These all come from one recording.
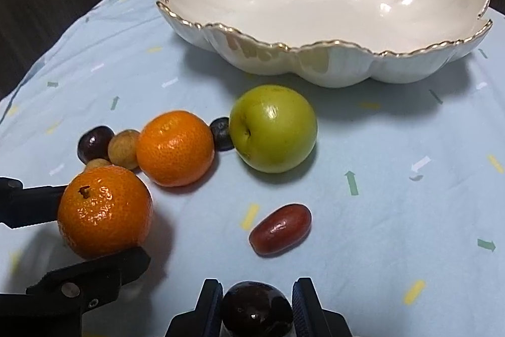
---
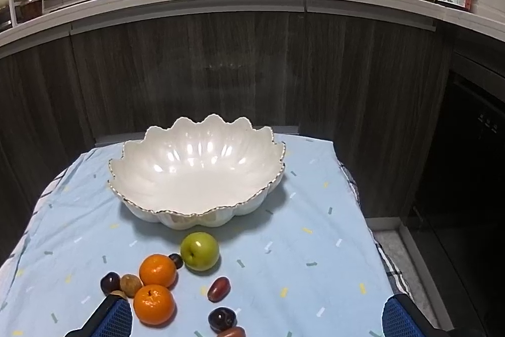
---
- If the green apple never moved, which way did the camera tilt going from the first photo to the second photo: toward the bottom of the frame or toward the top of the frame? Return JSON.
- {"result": "toward the top of the frame"}
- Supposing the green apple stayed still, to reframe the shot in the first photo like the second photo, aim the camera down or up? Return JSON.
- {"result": "up"}
